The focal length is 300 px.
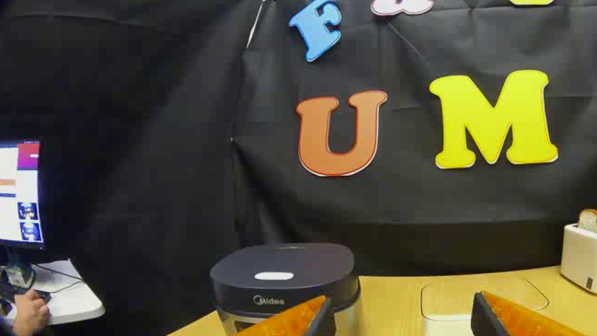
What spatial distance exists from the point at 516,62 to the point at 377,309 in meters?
0.802

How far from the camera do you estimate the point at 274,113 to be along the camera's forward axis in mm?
1047

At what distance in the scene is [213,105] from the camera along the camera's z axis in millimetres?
1091

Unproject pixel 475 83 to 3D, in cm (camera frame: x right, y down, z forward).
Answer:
(45.2, -26.9, 64.2)

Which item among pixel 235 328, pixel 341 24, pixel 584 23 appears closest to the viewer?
pixel 235 328

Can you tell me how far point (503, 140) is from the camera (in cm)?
59.3

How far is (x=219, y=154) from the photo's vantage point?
1.087 m

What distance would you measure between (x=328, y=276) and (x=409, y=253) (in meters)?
0.502

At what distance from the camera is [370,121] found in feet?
2.773

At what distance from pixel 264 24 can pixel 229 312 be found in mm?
1265

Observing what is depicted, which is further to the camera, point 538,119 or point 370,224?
point 370,224

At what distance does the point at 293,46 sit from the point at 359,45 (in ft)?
0.984

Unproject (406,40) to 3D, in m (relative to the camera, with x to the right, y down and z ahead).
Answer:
(0.303, -0.463, 0.789)

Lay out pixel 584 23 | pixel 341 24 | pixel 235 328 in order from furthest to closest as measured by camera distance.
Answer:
pixel 341 24
pixel 584 23
pixel 235 328

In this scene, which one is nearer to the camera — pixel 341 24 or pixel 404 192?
pixel 404 192

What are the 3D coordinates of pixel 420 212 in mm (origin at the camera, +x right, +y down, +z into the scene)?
(323, 137, 721)

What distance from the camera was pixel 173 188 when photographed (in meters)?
0.972

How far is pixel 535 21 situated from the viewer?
51.6 centimetres

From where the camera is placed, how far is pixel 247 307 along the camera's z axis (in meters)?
0.315

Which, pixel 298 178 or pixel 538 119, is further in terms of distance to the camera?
pixel 298 178

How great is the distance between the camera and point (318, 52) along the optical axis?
1.007 metres

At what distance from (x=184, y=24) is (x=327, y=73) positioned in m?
0.654

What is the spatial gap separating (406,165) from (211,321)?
674 millimetres
